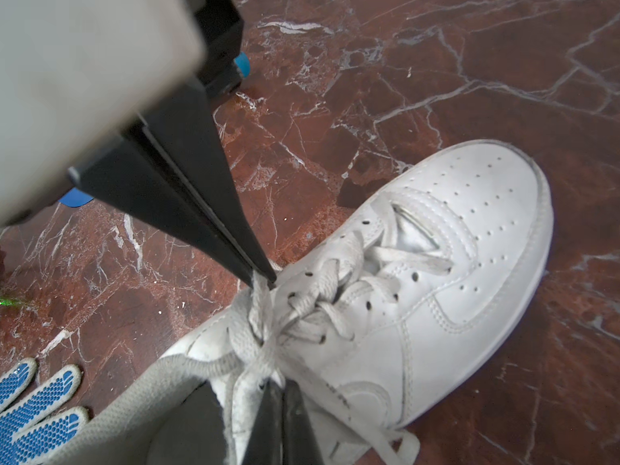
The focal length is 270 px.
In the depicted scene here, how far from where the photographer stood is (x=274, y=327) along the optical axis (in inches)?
3.79

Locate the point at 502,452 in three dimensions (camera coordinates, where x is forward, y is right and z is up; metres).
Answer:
(0.149, 0.097, -0.105)

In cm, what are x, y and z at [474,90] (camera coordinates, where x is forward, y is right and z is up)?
(24.0, 13.1, 10.8)

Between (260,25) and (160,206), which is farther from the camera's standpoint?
(260,25)

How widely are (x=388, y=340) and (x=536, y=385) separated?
9.8cm

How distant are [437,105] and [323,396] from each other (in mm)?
234

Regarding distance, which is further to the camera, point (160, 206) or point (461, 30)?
point (461, 30)

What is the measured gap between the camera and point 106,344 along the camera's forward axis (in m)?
0.24

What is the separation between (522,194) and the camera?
0.15 meters

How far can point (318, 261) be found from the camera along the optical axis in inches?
4.97

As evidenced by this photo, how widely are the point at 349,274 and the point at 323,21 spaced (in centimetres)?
33.5

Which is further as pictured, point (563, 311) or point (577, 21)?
point (577, 21)

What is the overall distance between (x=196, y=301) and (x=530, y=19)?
0.36m

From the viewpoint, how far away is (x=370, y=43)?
0.30m

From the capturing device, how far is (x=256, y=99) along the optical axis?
0.31 m

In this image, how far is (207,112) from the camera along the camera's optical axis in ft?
0.26

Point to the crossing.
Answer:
(261, 324)

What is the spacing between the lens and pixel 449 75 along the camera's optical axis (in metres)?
0.25
